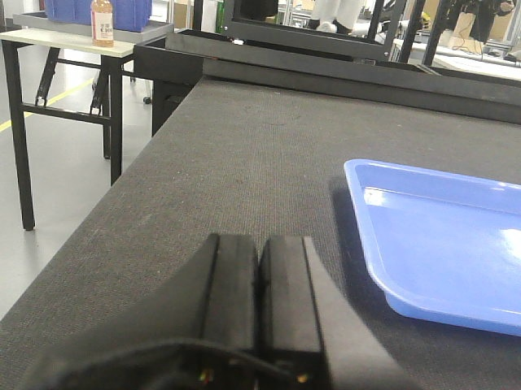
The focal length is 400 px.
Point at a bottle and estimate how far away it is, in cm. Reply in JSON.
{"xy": [100, 23], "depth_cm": 122.7}
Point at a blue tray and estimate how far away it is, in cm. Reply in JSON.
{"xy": [440, 231], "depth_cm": 44.6}
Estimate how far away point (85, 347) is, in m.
0.063
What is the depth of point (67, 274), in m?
0.313
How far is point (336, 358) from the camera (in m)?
0.068
